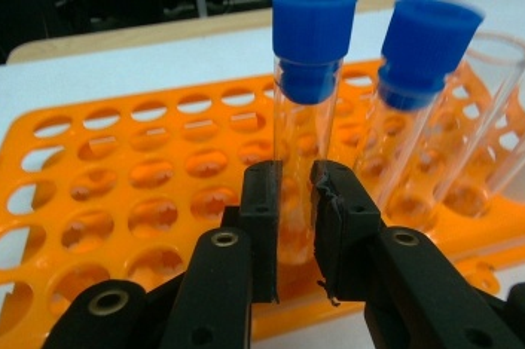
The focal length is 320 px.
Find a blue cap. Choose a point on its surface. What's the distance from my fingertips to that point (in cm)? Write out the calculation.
Where the fingertips would meet: pixel (292, 200), depth ≈ 11.4 cm
Blue cap: pixel (432, 28), depth ≈ 5.1 cm
Ahead = object depth − fingertip depth = 5.1 − 11.4 = -6.3 cm
Right of the fingertips ≈ 1.7 cm
Down from the fingertips ≈ -3.1 cm
Total distance = √(ahead² + right² + down²) = √((-6.3)² + 1.7² + (-3.1)²) = 7.2 cm
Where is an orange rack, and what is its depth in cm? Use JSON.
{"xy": [112, 183], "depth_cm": 13.4}
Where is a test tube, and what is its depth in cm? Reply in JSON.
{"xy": [311, 23], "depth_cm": 5.6}
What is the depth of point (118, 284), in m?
0.063
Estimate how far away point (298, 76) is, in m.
0.064
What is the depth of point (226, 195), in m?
0.127
